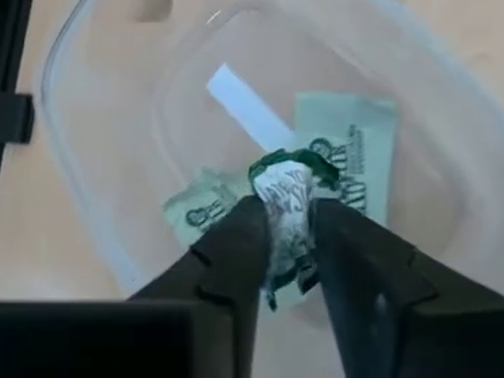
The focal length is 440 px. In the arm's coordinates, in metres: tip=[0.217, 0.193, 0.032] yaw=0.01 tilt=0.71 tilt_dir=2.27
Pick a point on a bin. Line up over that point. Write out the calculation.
Bin: at (93, 54)
Going straight down, the gripper lands at: (285, 212)
Gap right in the picture ≈ -0.108 m
Gap up in the picture ≈ 0.071 m
Picture right, in the arm's axes = (cos(yaw), sin(yaw)) = (cos(0.01), sin(0.01)) = (1.000, 0.010)
Picture up, in the arm's axes = (-sin(yaw), cos(yaw)) = (-0.010, 1.000)
Move = gap right · picture right + gap up · picture up = -0.108 · (1.000, 0.010) + 0.071 · (-0.010, 1.000) = (-0.109, 0.070) m
Goal = tip + move = (0.217, 0.193) + (-0.109, 0.070) = (0.108, 0.263) m
Length of the move = √((-0.109)² + 0.070²) = 0.130 m
Already lined up (within 0.02 m)? 0.130 ≥ 0.02, so no
